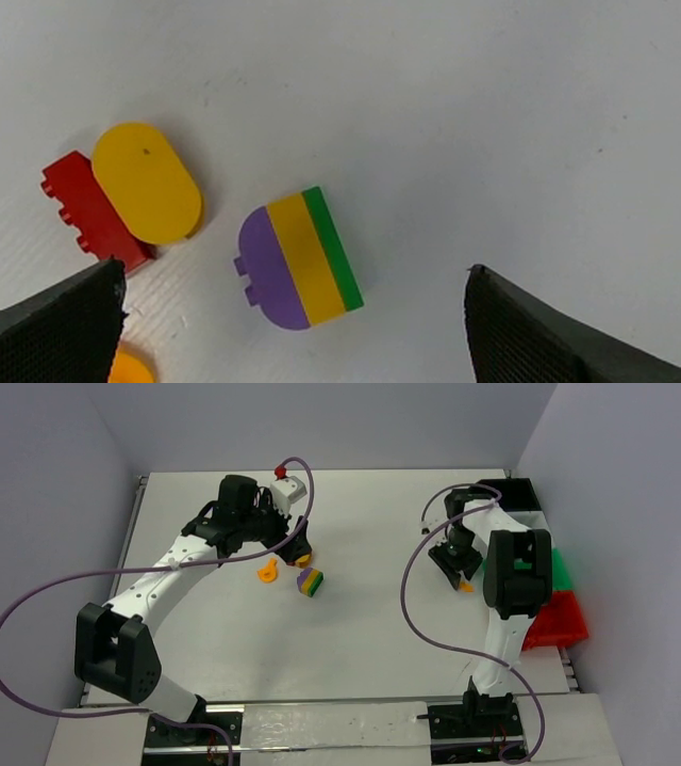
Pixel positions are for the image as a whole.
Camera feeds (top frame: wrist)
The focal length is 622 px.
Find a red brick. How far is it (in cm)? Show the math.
Pixel: (79, 209)
Endpoints: (55, 162), (131, 270)
Apparent size = √((131 - 55)² + (270 - 162)²) = 132 px
True size ≈ 6.4 cm
Distance = focal length · true size / apparent size = 622 · 6.4 / 132 = 30.2 cm
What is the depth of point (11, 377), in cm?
9.6
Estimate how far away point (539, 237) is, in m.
0.352
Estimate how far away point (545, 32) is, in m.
0.365
